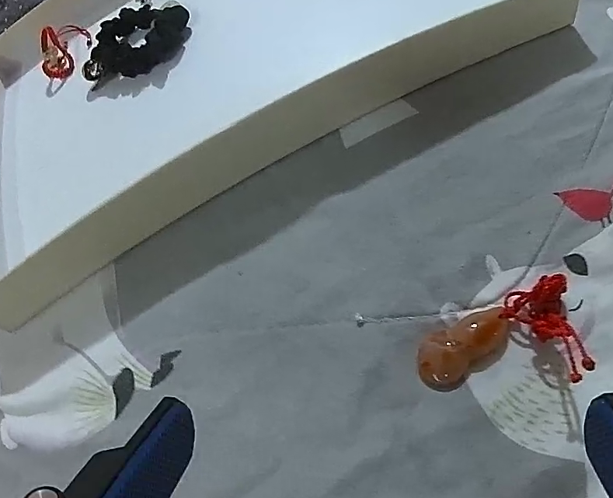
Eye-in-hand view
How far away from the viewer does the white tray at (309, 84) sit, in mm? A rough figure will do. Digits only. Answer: 172
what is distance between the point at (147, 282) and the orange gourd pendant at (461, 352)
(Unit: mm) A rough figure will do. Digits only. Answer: 128
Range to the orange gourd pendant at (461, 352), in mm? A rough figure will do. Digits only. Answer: 146
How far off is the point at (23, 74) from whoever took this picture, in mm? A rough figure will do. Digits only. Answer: 306
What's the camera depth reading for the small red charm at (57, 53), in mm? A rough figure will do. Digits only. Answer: 286
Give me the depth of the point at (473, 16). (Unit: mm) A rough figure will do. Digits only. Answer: 175
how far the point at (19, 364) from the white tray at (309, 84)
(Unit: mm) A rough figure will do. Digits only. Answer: 182
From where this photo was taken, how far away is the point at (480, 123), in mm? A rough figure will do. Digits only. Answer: 188
